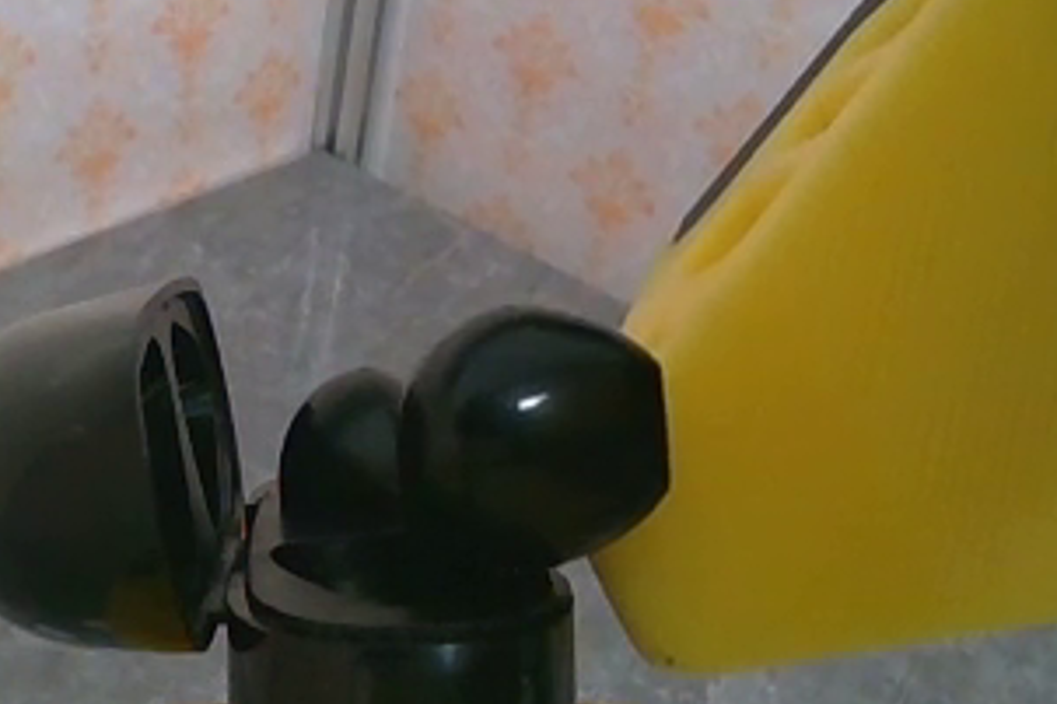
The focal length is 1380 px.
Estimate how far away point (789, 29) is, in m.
0.736
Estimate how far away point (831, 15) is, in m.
0.715
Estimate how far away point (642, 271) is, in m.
0.842
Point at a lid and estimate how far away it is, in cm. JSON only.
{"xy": [89, 499], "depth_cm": 7.1}
